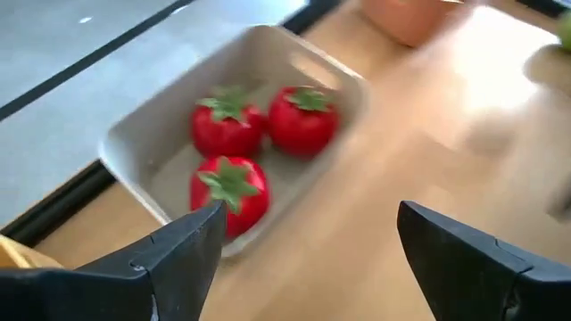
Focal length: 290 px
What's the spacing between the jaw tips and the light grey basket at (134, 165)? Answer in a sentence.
The light grey basket at (134, 165) sits 9.0 in from the gripper's fingertips.
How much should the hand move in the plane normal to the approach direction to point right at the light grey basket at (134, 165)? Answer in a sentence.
The alignment correction needed for the light grey basket at (134, 165) in the end effector's frame is 6.2 in left and 1.6 in down.
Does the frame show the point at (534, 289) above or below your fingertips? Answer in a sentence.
The point at (534, 289) appears below the fingertips in the frame.
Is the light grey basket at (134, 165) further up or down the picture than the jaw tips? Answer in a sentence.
The light grey basket at (134, 165) is further up in the picture.
